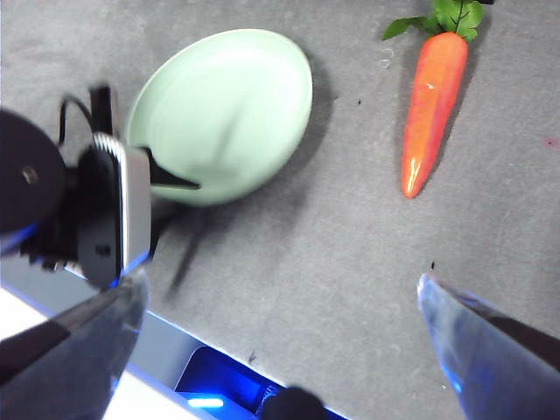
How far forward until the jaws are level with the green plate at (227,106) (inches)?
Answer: 12 in
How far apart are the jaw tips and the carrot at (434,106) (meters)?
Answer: 0.24 m
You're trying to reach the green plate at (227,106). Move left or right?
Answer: left
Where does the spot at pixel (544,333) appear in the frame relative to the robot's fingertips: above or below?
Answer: below
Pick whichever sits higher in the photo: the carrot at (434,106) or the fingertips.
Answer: the carrot at (434,106)
